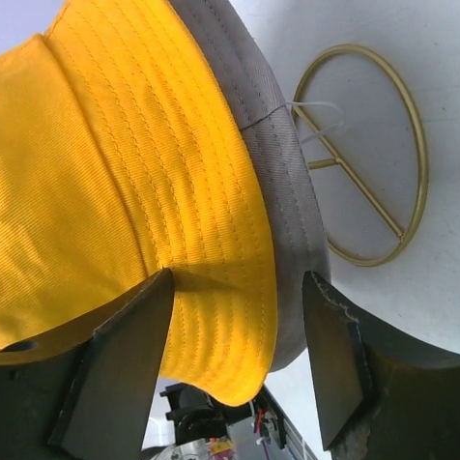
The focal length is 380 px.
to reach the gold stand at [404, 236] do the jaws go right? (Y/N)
Y.
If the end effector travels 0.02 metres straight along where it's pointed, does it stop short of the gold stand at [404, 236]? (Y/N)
Y.
